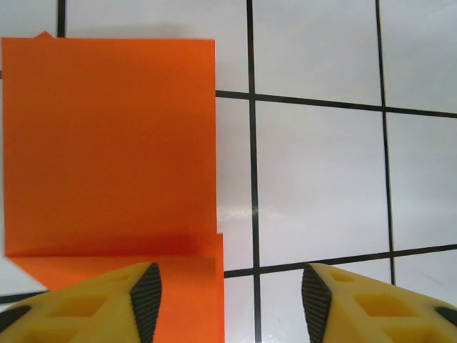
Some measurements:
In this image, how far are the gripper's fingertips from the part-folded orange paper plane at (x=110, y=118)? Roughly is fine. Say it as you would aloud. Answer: ninety-five millimetres
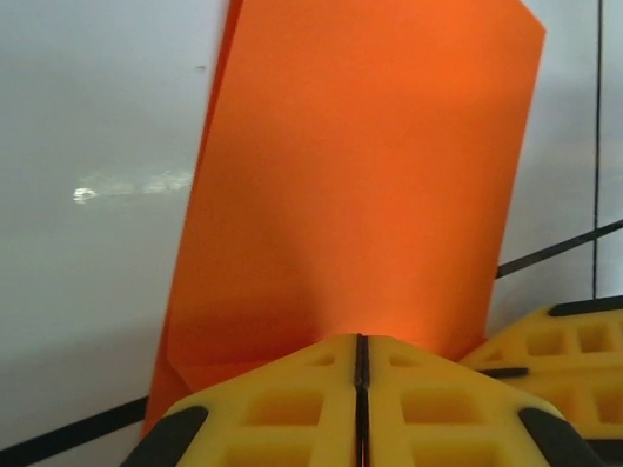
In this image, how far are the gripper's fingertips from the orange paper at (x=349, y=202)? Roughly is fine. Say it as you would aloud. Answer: thirty-three millimetres
